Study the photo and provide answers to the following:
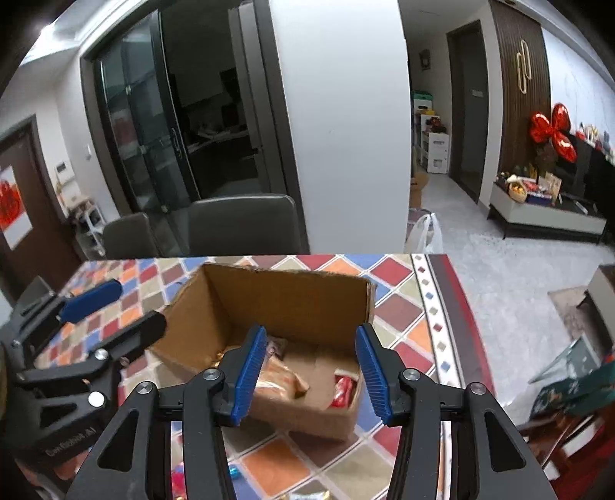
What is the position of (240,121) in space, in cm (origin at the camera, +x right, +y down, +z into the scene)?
(-102.6, -210.1, 289.5)

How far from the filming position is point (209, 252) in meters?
0.665

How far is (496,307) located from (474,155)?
1910 millimetres

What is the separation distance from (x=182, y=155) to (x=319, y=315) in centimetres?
145.8

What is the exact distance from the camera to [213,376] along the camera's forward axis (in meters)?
0.074

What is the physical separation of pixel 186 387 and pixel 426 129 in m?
3.679

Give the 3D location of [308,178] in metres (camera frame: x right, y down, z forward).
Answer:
(-0.012, -0.457, 1.188)

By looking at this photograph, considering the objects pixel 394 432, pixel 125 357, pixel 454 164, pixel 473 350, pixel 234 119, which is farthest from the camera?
pixel 234 119

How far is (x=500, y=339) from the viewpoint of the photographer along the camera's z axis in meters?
0.947

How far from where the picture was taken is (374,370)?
0.281 feet

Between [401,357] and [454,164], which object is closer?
[401,357]

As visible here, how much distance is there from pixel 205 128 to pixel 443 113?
3.457 metres

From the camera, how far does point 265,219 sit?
0.596 m

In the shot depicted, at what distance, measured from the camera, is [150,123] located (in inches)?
43.18

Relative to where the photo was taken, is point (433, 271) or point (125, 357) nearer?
point (125, 357)

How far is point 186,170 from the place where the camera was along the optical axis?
1.300m

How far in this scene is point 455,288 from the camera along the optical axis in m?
0.394
